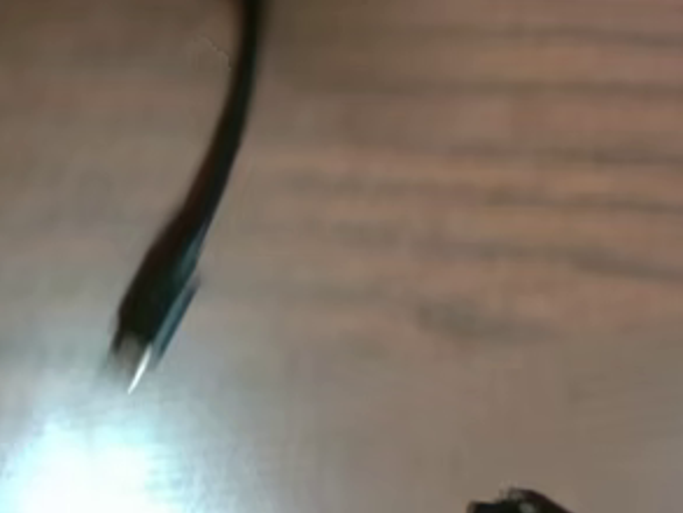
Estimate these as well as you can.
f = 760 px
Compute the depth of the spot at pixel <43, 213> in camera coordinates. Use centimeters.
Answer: Estimated at 15.2 centimeters.
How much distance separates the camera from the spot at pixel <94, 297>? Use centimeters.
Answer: Approximately 16.1 centimeters.
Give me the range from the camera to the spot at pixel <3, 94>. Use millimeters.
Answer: Estimated at 143 millimeters.
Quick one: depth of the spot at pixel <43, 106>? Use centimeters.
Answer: Roughly 14.7 centimeters.
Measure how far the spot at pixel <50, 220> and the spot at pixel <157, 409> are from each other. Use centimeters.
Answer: I'd say 5.2 centimeters.
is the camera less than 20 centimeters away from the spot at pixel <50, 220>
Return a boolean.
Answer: true
